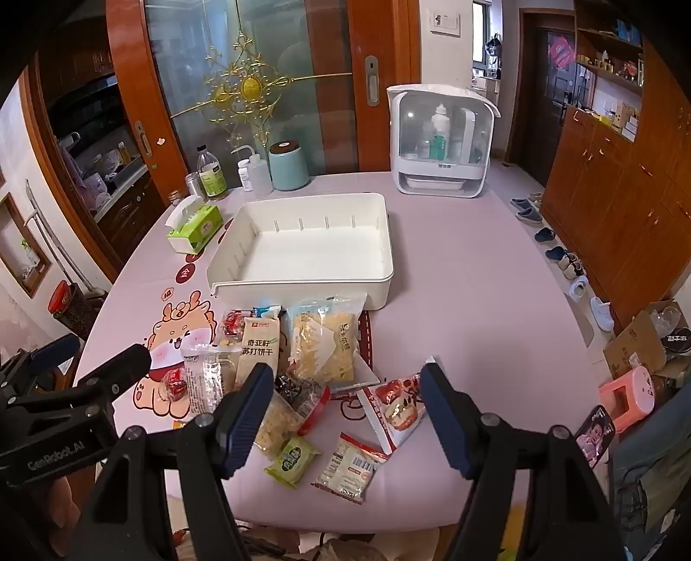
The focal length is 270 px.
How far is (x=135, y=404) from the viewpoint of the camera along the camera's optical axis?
0.34 meters

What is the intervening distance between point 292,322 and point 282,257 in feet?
0.64

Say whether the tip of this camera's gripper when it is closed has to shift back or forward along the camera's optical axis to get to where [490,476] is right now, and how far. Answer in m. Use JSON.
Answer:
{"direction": "back", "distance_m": 0.076}

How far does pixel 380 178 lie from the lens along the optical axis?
73.8 centimetres

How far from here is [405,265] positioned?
505 mm

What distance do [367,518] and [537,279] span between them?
1.759 feet

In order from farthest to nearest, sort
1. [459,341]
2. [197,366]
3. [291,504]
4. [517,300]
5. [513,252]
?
1. [513,252]
2. [517,300]
3. [459,341]
4. [197,366]
5. [291,504]

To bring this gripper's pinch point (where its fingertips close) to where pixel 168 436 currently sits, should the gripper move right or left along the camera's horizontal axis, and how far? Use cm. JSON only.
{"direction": "left", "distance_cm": 6.4}

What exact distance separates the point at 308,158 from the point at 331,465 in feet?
2.75

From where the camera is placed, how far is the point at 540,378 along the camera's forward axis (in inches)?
13.07

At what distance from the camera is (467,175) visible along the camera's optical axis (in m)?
0.57

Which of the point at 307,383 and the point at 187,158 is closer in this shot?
the point at 307,383

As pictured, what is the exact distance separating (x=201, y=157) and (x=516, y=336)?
92.3cm

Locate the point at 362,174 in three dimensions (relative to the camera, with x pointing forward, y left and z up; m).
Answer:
(0.763, -0.051, 0.383)

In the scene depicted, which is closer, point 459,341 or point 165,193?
point 459,341

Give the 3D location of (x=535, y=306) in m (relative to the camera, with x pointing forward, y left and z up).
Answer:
(0.417, -0.368, -0.018)

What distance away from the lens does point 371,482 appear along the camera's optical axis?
0.28 m

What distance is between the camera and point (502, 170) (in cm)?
238.2

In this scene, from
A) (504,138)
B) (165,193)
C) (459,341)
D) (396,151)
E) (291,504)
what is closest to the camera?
(291,504)

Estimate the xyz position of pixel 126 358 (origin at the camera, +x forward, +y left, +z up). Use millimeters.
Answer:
(99, 114, -32)

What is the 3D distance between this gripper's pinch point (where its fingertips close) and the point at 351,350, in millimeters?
224

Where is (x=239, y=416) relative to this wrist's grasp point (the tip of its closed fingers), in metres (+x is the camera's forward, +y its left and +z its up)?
(-0.047, 0.039, -0.006)

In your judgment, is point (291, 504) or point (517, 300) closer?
point (291, 504)

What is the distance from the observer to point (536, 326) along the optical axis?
15.45 inches

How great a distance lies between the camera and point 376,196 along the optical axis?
517mm

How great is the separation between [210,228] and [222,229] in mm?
40

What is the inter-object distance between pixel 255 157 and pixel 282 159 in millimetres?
86
